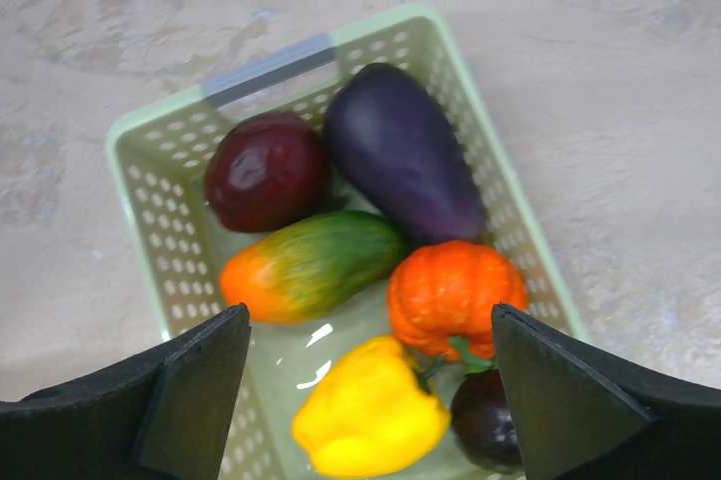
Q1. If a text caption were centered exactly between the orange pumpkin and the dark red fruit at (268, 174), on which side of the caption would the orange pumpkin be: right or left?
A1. right

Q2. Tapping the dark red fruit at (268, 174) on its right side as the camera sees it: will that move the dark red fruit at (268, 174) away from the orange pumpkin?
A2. yes

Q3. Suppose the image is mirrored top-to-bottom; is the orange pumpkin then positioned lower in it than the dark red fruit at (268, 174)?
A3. no

